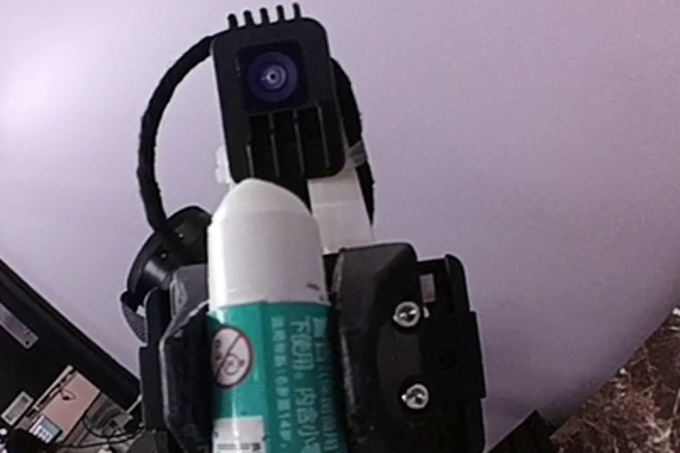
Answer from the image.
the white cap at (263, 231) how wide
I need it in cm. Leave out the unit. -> 1.9
